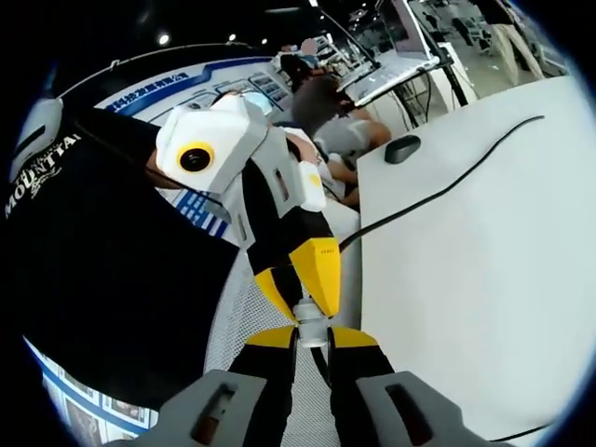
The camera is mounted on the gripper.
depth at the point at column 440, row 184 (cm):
27.2
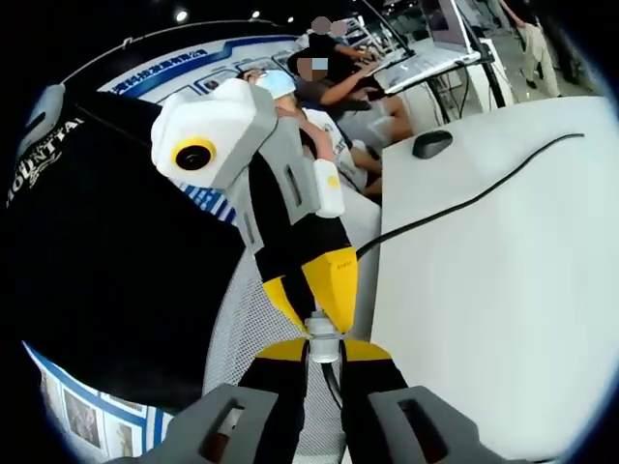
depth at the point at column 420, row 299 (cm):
22.5
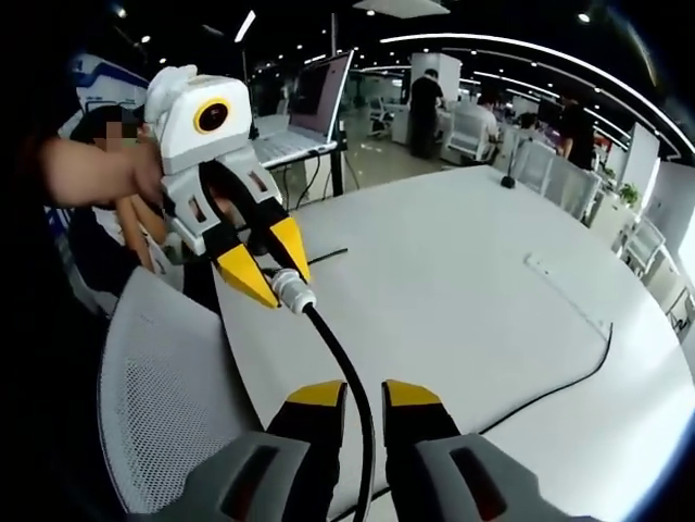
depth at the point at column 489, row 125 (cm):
197.0
